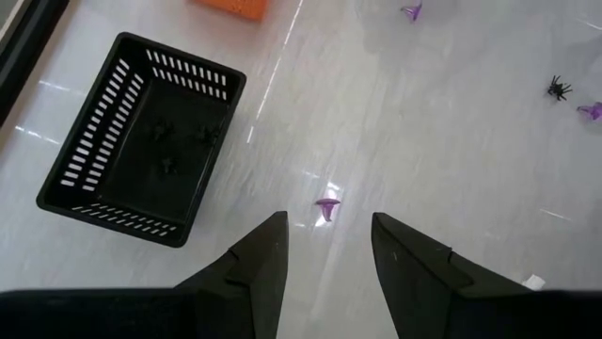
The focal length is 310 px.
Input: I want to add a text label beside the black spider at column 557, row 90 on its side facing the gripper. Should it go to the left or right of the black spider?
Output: left
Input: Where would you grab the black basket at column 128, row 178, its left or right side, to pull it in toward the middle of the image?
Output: right
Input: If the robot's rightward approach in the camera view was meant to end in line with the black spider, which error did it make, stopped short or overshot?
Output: stopped short
